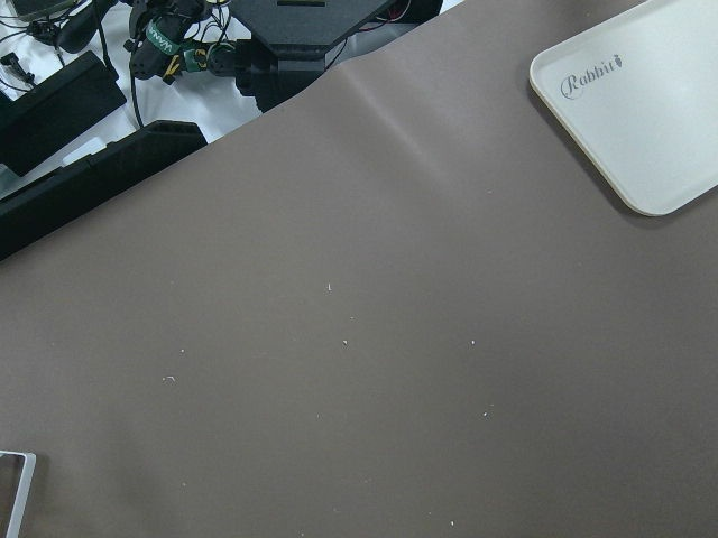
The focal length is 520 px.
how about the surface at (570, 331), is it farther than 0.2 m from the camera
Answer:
yes
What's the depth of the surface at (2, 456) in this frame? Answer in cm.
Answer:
roughly 44.5 cm
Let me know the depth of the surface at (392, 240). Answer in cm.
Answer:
roughly 51.5 cm
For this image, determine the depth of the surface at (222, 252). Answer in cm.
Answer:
roughly 50.9 cm
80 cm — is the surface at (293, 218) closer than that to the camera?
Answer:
yes
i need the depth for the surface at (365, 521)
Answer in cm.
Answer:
roughly 43.3 cm
